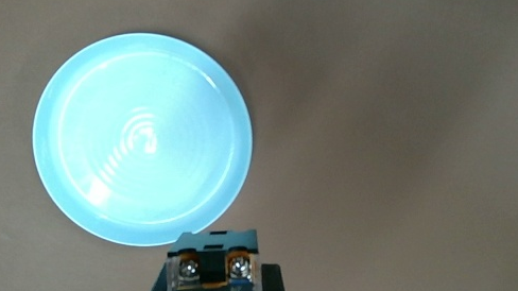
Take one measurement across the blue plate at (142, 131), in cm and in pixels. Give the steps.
Actual span ~ 18.5 cm
Edges: (41, 179), (242, 98)
Span in pixels = sqrt((242 - 41)**2 + (179 - 98)**2) = 217 px
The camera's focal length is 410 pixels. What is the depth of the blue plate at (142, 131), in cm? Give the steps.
Depth = focal length * actual span / span in pixels = 410 * 18.5 / 217 = 35.0 cm
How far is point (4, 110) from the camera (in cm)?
35.4
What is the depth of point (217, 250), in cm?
12.6
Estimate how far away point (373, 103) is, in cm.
39.3
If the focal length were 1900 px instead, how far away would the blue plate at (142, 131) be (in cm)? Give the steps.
Depth = focal length * actual span / span in pixels = 1900 * 18.5 / 217 = 162.0 cm
